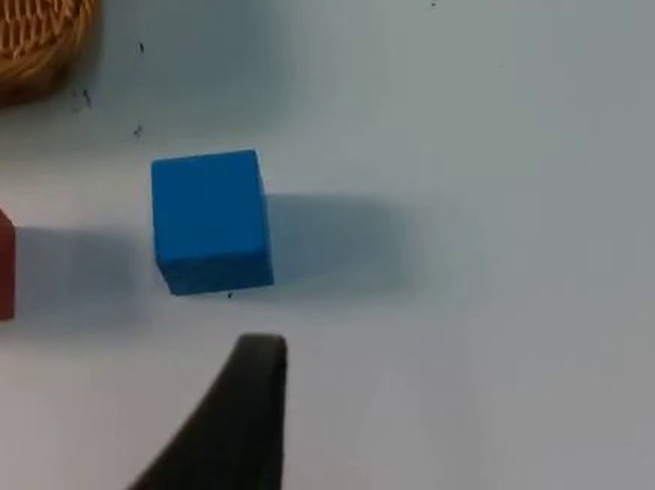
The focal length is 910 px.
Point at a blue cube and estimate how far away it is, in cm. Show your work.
Position in the image: (212, 222)
Edges: (203, 155), (216, 291)
Size in pixels = √((216 - 203)² + (291 - 155)²) = 137 px
Real size ≈ 6.6 cm
Depth = focal length × real size / size in pixels = 910 × 6.6 / 137 = 43.8 cm
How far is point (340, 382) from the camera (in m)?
0.422
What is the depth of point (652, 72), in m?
0.498
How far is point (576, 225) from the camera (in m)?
0.457
